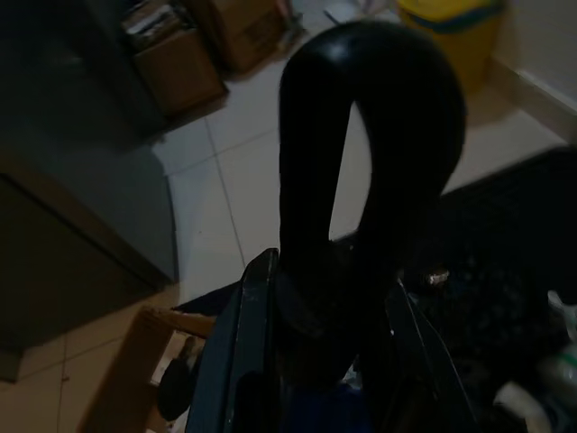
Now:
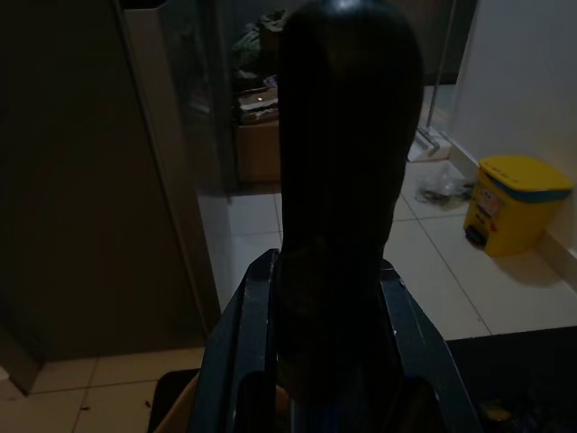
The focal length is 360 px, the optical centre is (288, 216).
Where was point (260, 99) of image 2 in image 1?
[142, 15]
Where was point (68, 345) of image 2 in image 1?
[30, 330]
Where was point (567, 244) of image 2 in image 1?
[516, 66]
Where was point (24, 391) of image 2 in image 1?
[11, 380]
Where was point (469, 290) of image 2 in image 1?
hidden
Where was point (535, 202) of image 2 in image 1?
[467, 27]
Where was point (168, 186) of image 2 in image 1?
out of view
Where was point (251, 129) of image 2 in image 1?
[151, 53]
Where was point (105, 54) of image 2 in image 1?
out of view
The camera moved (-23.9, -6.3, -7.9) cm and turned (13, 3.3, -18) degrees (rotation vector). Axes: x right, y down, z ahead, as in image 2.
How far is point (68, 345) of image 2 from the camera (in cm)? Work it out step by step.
Match in image 1: (30, 330)
Lens distortion: small
Without the rotation = (30, 330) rotated by (-13, -3.3, 18) degrees = (-65, 330)
Parallax in x = -65 − 68 = -133 px
Pixels from centre = -65 − 288 = -353 px
Depth = (focal length × move right − pixels from centre × move ahead) / parallax = (360 × (-23.9) − (-353) × (-7.9)) / (-133) = (-8604 − 2788.7) / (-133) = -11392.7 / (-133) = 85.7 cm
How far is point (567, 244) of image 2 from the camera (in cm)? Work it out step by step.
Match in image 1: (516, 66)
Lens distortion: small
Without the rotation = (516, 66) rotated by (-13, -3.3, 18) degrees = (499, 224)
Parallax in x = 499 − 567 = -68 px
Pixels from centre = 499 − 288 = 211 px
Depth = (focal length × move right − pixels from centre × move ahead) / parallax = (360 × (-23.9) − 211 × (-7.9)) / (-68) = (-8604 − (-1666.9)) / (-68) = -6937.1 / (-68) = 102.0 cm
